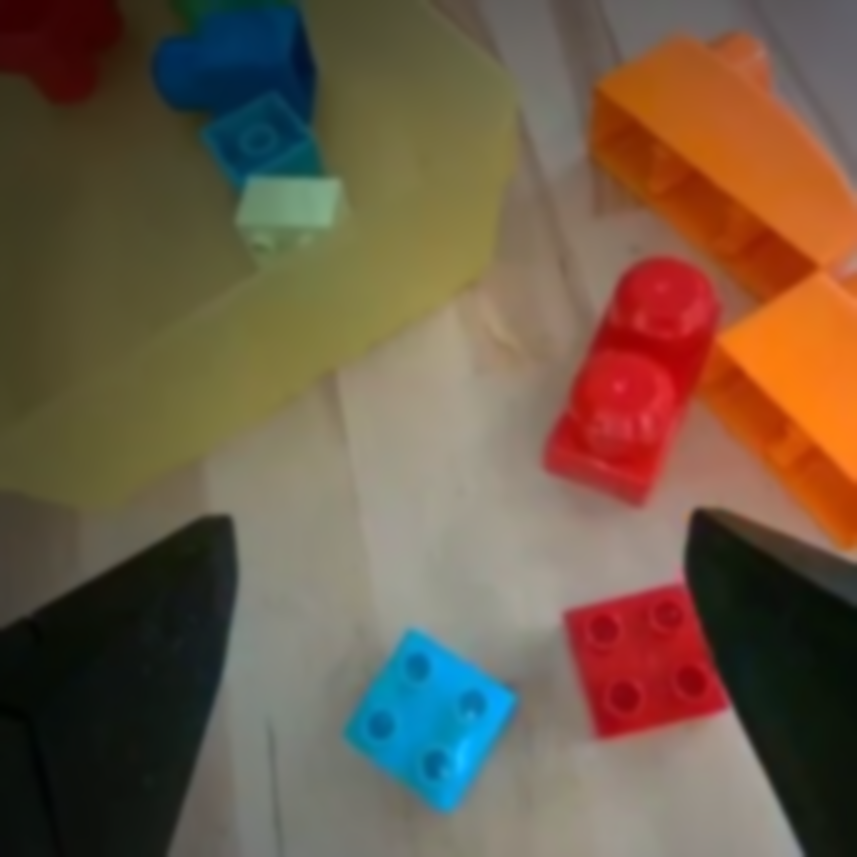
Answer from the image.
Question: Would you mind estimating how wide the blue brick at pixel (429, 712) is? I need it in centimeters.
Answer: 3.2 centimeters

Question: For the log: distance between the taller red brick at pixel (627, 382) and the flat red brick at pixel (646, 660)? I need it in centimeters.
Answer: 6.9 centimeters

